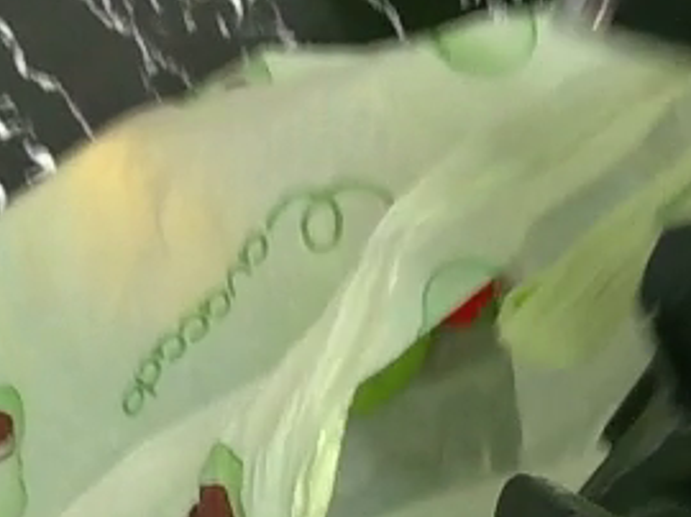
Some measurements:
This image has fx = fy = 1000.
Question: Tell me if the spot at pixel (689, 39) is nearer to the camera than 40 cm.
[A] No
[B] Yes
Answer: [B]

